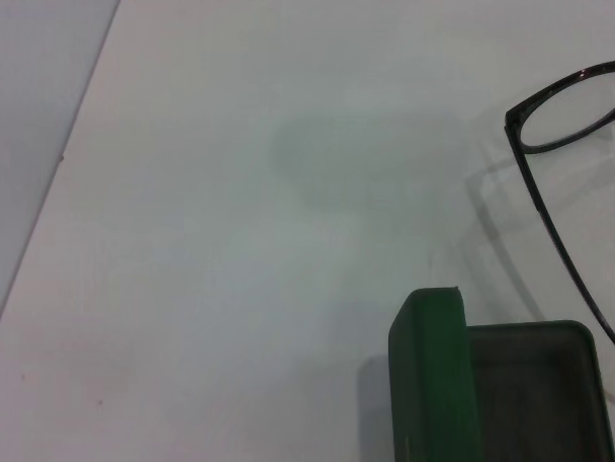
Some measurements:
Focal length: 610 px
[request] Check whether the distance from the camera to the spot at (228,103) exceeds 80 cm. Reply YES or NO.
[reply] NO
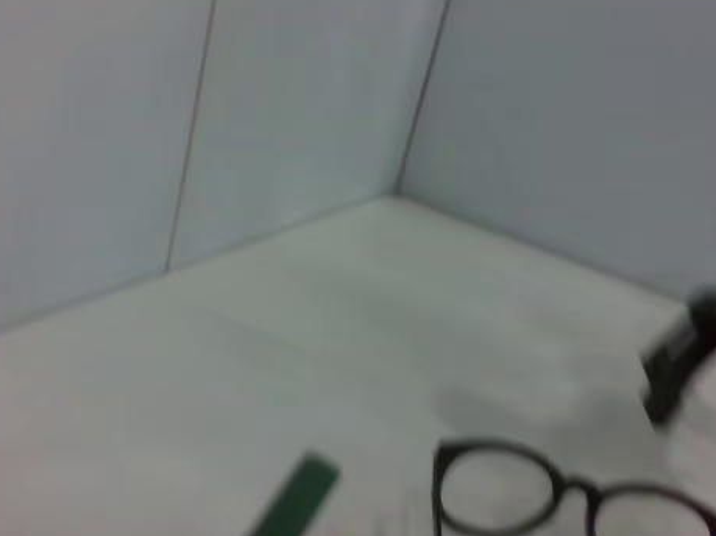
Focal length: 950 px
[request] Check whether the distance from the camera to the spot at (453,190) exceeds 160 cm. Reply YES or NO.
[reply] NO
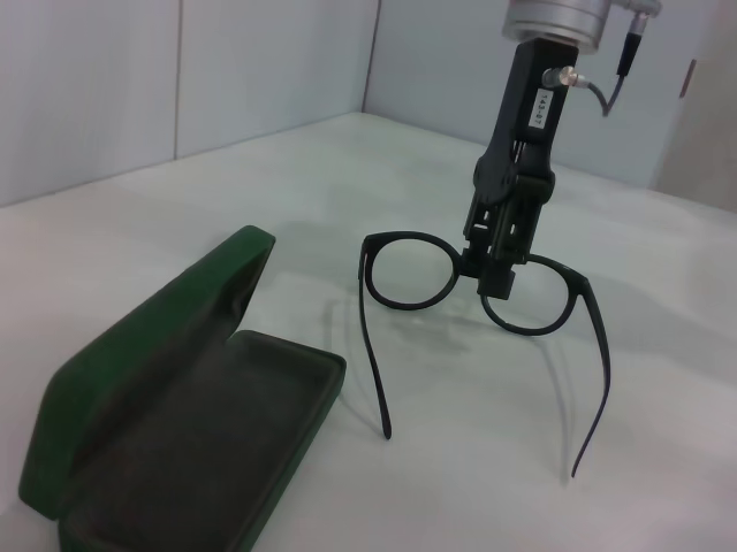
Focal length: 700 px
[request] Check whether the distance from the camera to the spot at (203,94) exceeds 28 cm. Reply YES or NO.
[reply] YES
